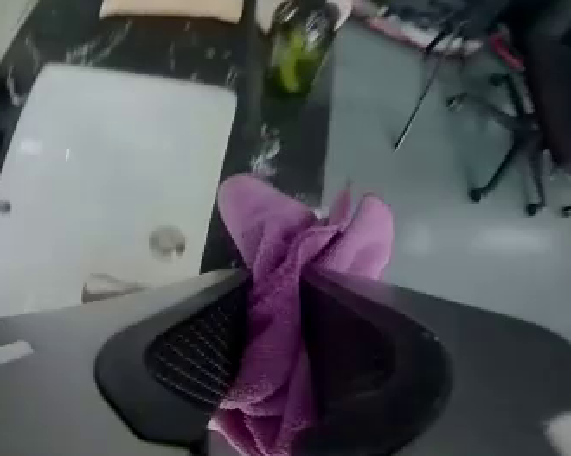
[request] From the camera, how far is the spot at pixel x=211, y=294 (cm)? Leave out the unit.
[reply] 9.4
[request] The sink basin at x=94, y=171 is how far from the camera (cm)? Leave out the unit.
[reply] 26.1
[request] Please report the distance between the lens and the spot at pixel x=284, y=76. Use cm. Leave out the unit.
[reply] 23.6
[request] what depth is the spot at pixel x=208, y=187 at
Use cm. Leave out the unit.
[reply] 28.4
[request] How far off is the spot at pixel x=423, y=6 from whoever took this picture (cm)? Leave out the unit.
[reply] 69.8
